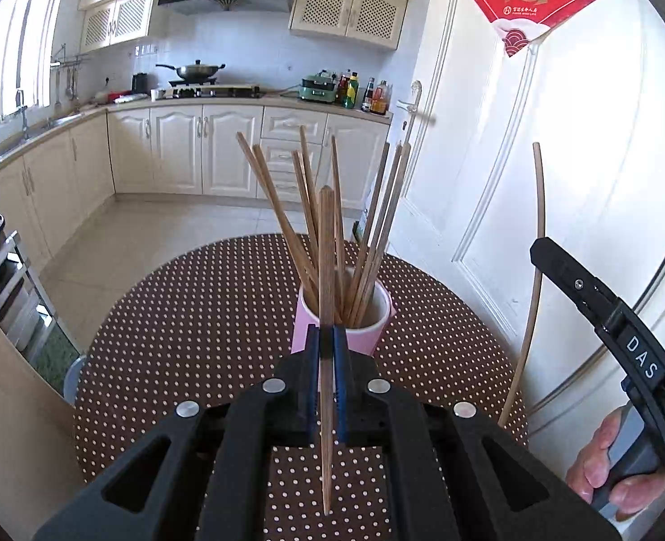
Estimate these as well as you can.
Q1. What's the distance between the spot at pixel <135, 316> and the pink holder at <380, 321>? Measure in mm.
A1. 287

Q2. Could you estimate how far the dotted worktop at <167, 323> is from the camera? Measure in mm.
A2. 284

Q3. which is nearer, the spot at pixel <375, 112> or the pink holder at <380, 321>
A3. pink holder at <380, 321>

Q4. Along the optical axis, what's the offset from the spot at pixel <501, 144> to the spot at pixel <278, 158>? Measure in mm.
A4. 1234

